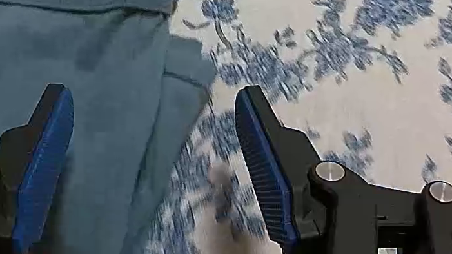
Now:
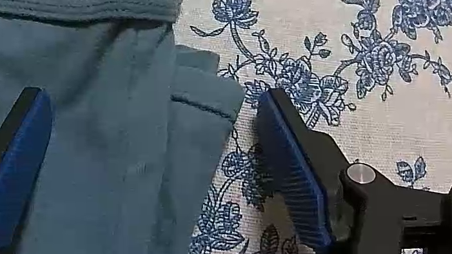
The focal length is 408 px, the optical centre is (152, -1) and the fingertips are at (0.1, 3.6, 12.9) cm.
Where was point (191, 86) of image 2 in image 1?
[179, 65]
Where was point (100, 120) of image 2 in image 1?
[105, 84]
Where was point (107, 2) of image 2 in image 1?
out of view
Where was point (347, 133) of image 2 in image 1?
[302, 109]
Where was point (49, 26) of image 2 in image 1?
[69, 14]
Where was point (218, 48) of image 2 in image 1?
[203, 37]
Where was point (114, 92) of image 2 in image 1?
[118, 62]
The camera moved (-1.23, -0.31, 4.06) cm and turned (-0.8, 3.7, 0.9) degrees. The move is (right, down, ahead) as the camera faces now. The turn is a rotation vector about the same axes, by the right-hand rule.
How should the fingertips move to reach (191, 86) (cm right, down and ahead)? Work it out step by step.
Match in image 1: (179, 65)
Lens distortion: small
Without the rotation = (179, 65) rotated by (0.8, -3.7, -0.9) degrees = (154, 59)
Parallax in x = 154 − 191 = -37 px
Pixels from centre = 154 − 152 = 2 px
Depth = (focal length × move right − pixels from centre × move ahead) ÷ parallax = (408 × (-1.23) − 2 × 4.06) ÷ (-37) = (-501.84 − 8.12) ÷ (-37) = -509.96 ÷ (-37) = 13.8 cm
Right of the camera = (x − centre x) × depth ÷ focal length = (191 − 152) × 13.8 ÷ 408 = 1.3 cm
Down from the camera = (y − centre y) × depth ÷ focal length = (86 − (-1)) × 13.8 ÷ 408 = 2.9 cm
From the fingertips = (right, down, depth) − fingertips = (1.3, 2.9, 13.8) − (0.1, 3.6, 12.9) = (1.2, -0.7, 0.9) cm
Would the fingertips close on that exact spot? maybe
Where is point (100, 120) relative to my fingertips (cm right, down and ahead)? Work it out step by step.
Match in image 1: (105, 84)
Lens distortion: small
Without the rotation = (105, 84) rotated by (0.8, -3.7, -0.9) degrees = (80, 80)
Parallax in y = 80 − 120 = -40 px
Pixels from centre = 80 − (-1) = 81 px
Depth = (focal length × move down − pixels from centre × move ahead) ÷ parallax = (408 × (-0.31) − 81 × 4.06) ÷ (-40) = (-126.48 − 328.86) ÷ (-40) = -455.34 ÷ (-40) = 11.4 cm
Right of the camera = (x − centre x) × depth ÷ focal length = (100 − 152) × 11.4 ÷ 408 = -1.5 cm
Down from the camera = (y − centre y) × depth ÷ focal length = (120 − (-1)) × 11.4 ÷ 408 = 3.4 cm
From the fingertips = (right, down, depth) − fingertips = (-1.5, 3.4, 11.4) − (0.1, 3.6, 12.9) = (-1.6, -0.2, -1.5) cm
Would the fingertips close on that exact spot? yes
